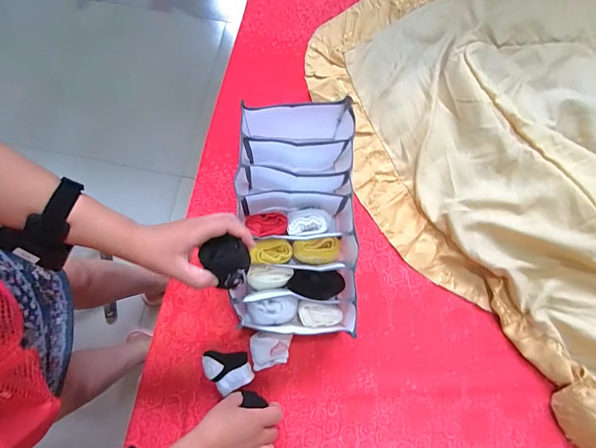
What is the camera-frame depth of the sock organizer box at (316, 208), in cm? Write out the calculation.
Edges: (298, 104), (291, 334)
Real span across the view ≈ 38.0 cm
Span in pixels = sqrt((298 - 291)^2 + (334 - 104)^2) = 230 px
Focal length ≈ 340 px
Distance from the camera = focal length * real span / span in pixels = 340 * 38.0 / 230 = 56.2 cm
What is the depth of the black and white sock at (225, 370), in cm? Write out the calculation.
Edges: (204, 373), (254, 373)
Real span across the view ≈ 8.0 cm
Span in pixels = 254 - 204 = 50 px
Distance from the camera = focal length * real span / span in pixels = 340 * 8.0 / 50 = 54.4 cm
